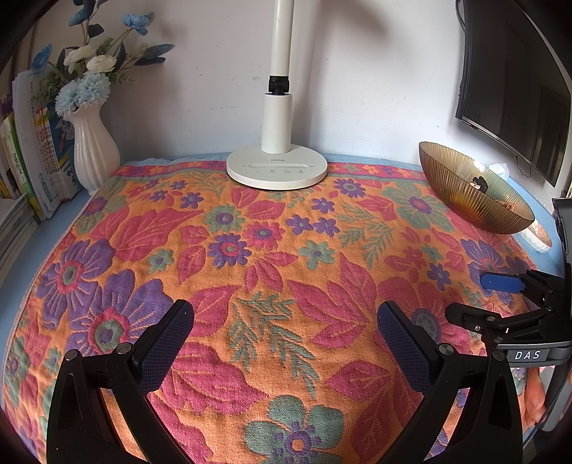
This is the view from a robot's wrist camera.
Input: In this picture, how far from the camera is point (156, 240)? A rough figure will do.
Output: 20 cm from the camera.
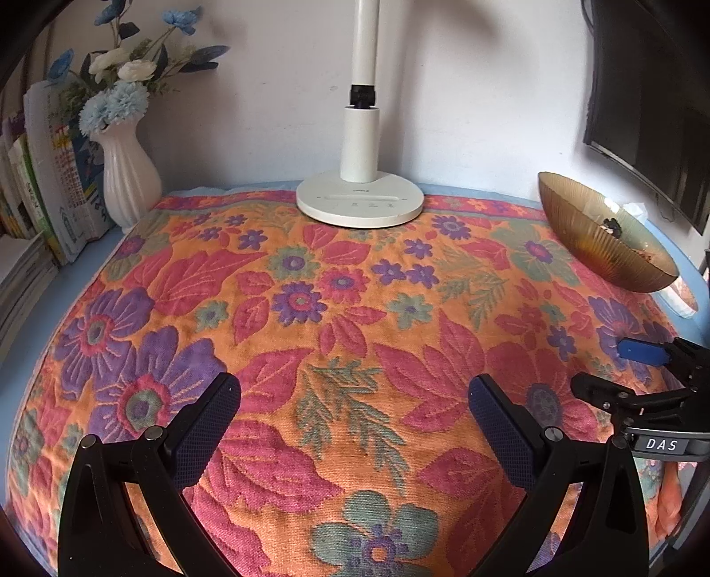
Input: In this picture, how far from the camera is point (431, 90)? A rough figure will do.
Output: 31 cm from the camera.
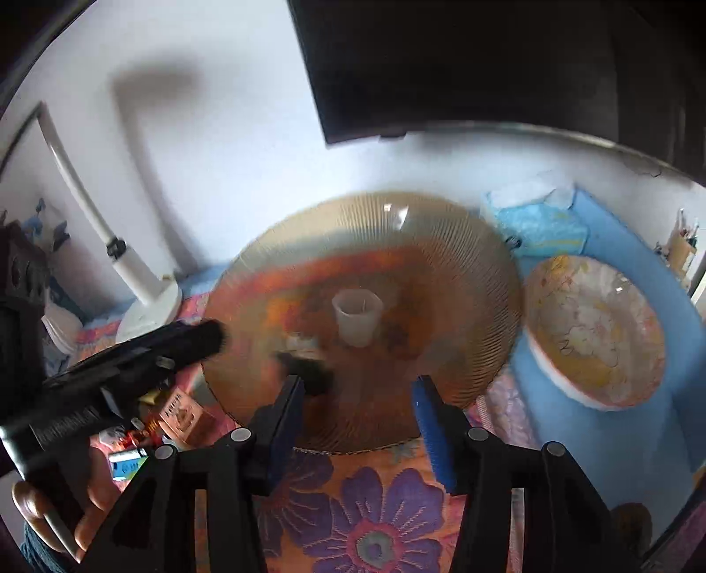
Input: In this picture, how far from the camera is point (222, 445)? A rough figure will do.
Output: 7 cm from the camera.
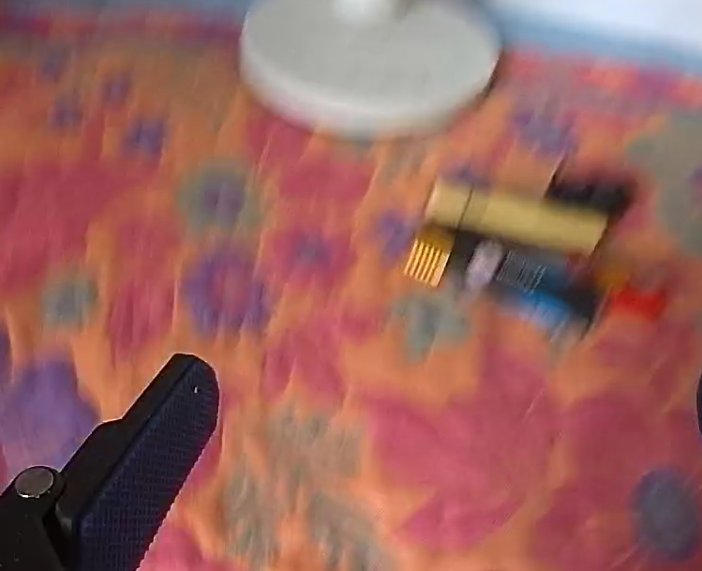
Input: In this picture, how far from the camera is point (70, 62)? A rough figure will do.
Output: 30 cm from the camera.
